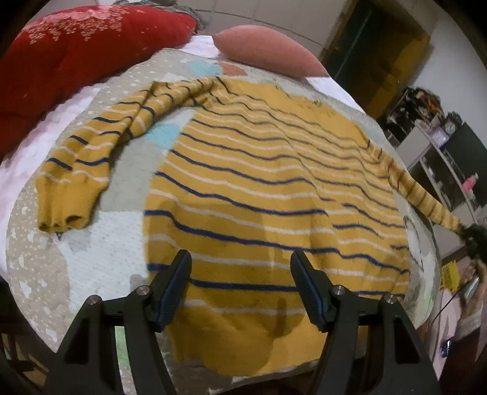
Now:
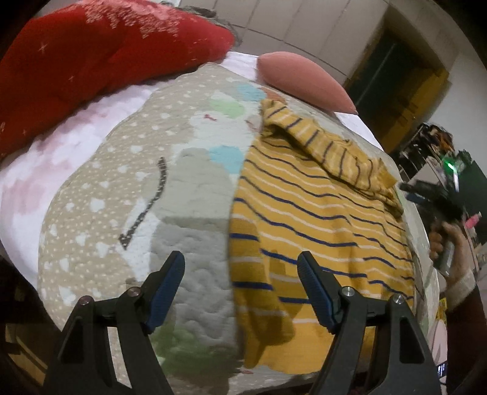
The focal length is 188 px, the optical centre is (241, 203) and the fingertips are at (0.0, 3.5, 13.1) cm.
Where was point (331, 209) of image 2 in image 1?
[286, 172]
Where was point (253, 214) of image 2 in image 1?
[176, 188]
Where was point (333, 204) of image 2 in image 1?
[288, 166]
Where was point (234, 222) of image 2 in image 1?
[151, 198]
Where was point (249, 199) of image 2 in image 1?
[173, 172]
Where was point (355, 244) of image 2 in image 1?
[319, 211]
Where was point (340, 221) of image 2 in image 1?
[298, 184]
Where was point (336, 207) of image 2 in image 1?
[292, 169]
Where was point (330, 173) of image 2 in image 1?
[288, 133]
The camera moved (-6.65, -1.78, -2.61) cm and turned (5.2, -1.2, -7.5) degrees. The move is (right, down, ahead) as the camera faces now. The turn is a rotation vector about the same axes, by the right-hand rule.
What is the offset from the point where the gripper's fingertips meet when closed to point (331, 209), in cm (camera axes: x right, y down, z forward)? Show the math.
In image 1: (286, 172)
Lens distortion: too large to triangulate
Depth ≈ 24.2 cm
Right of the camera ≈ 12.7 cm
Down from the camera ≈ 0.7 cm
From the fingertips = (right, down, depth) - fingertips = (12.7, 0.7, 24.2) - (0.0, 3.5, 13.1) = (12.7, -2.8, 11.1) cm
Would closing now pinch that exact spot? no
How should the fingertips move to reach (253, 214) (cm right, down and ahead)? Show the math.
In image 1: (176, 188)
Lens distortion: small
With the camera's turn undone = (176, 188) rotated by (-5.2, 1.2, 7.5) degrees = (182, 197)
Parallax in x = 182 - 253 = -71 px
Pixels from centre = 182 - 241 = -59 px
Depth = (focal length * move right - pixels from centre * move ahead) / parallax = (188 * (-6.65) - (-59) * (-2.61)) / (-71) = (-1250.2 - 153.99) / (-71) = -1404.19 / (-71) = 19.8 cm
Right of the camera = (x - centre x) * depth / focal length = (253 - 241) * 19.8 / 188 = 1.3 cm
Down from the camera = (y - centre y) * depth / focal length = (214 - 203) * 19.8 / 188 = 1.2 cm
From the fingertips = (right, down, depth) - fingertips = (1.3, 1.2, 19.8) - (0.0, 3.5, 13.1) = (1.3, -2.3, 6.7) cm
Would closing now pinch that exact spot? no
